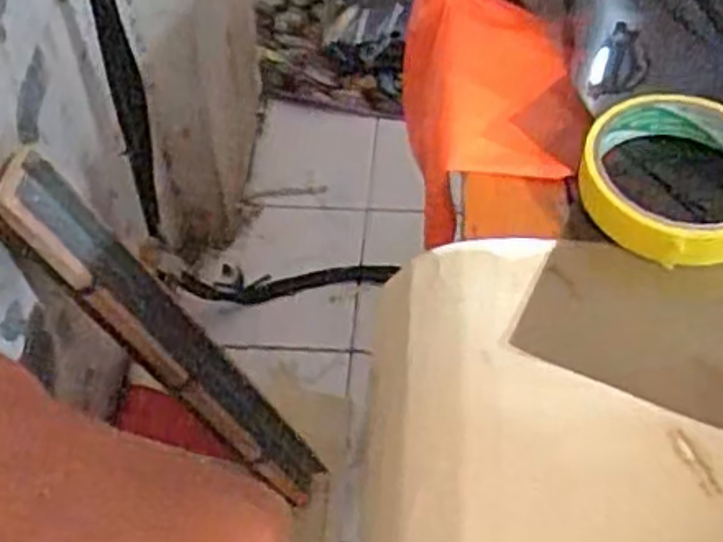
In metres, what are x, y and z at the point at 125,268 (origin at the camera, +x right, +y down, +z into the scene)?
(-0.229, -0.003, 0.900)

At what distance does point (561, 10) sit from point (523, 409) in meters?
0.275

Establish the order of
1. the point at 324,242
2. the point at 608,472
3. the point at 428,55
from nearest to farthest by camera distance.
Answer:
the point at 608,472
the point at 428,55
the point at 324,242

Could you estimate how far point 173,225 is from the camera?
1621 mm

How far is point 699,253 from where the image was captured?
1.270 feet

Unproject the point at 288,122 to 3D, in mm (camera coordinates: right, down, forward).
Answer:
(-149, -306, 1871)

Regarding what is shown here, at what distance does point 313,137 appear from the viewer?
1846mm

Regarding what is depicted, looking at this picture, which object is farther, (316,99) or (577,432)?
(316,99)

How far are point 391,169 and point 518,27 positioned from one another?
119.2cm

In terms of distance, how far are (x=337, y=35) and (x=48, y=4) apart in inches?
48.12

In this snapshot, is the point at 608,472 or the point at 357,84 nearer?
the point at 608,472

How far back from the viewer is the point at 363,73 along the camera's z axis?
6.172 feet

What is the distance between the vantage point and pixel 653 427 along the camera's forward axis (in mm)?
339

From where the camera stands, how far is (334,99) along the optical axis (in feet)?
6.147

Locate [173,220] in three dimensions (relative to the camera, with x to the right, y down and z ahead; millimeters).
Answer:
(-329, -89, 1616)

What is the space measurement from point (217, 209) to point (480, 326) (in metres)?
1.305

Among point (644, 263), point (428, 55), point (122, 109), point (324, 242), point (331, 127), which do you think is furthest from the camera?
point (331, 127)

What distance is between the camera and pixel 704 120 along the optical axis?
42.6cm

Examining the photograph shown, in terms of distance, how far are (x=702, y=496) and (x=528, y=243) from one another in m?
0.128

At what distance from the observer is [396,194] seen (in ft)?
5.461

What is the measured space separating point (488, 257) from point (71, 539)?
0.244 m

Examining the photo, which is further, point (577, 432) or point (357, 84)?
point (357, 84)

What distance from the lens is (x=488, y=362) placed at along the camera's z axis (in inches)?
14.29
